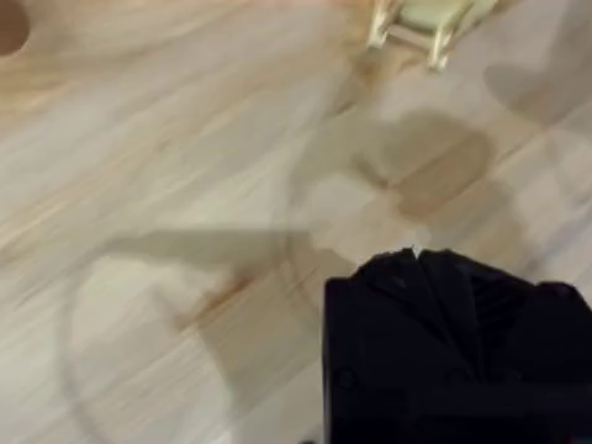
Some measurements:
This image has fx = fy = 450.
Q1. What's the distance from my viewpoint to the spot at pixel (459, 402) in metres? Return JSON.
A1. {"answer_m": 0.11}

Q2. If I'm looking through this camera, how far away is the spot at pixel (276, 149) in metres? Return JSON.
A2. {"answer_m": 0.42}

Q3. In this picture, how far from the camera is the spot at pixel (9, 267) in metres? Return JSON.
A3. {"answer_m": 0.37}

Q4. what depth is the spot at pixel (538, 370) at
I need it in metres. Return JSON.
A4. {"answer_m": 0.12}

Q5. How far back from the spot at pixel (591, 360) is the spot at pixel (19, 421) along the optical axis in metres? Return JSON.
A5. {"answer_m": 0.23}

